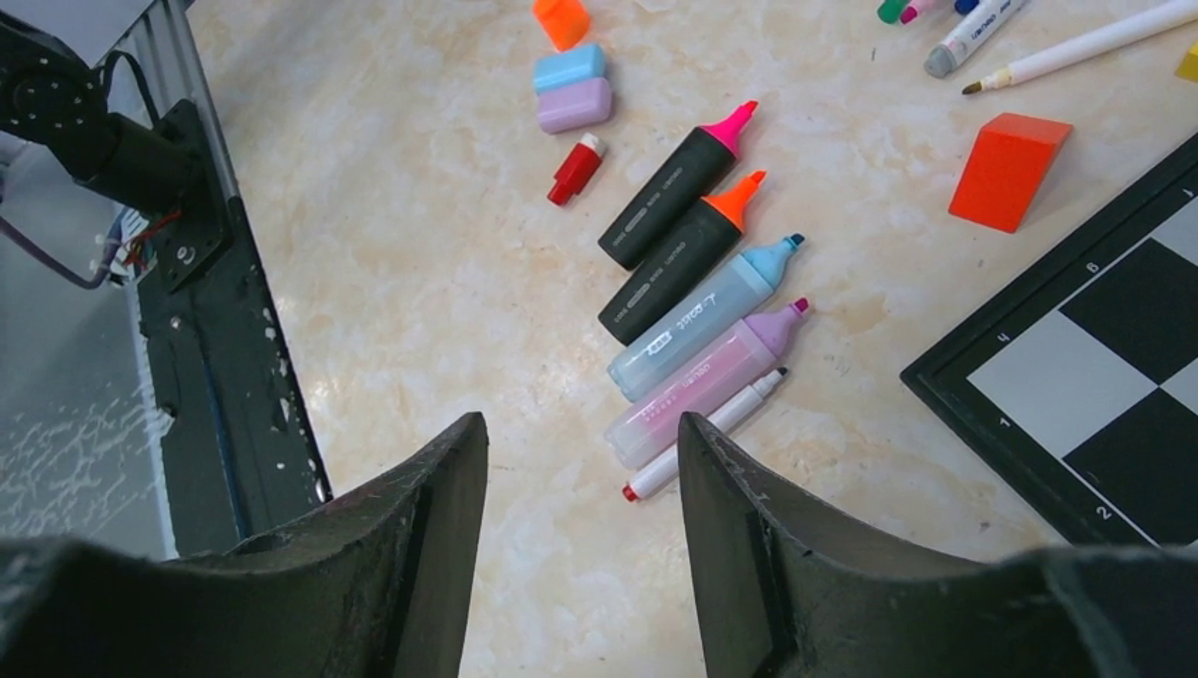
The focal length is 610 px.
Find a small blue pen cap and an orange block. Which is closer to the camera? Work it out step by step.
Small blue pen cap: pixel (571, 67), depth ≈ 33.4 cm
Orange block: pixel (1020, 140), depth ≈ 21.8 cm
Compare the depths: 21.8 < 33.4
Closer to the camera: orange block
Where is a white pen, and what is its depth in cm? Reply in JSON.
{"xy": [650, 479], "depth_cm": 25.8}
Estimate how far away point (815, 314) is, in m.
0.257
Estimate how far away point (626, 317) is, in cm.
28.1
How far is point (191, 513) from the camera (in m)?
0.383
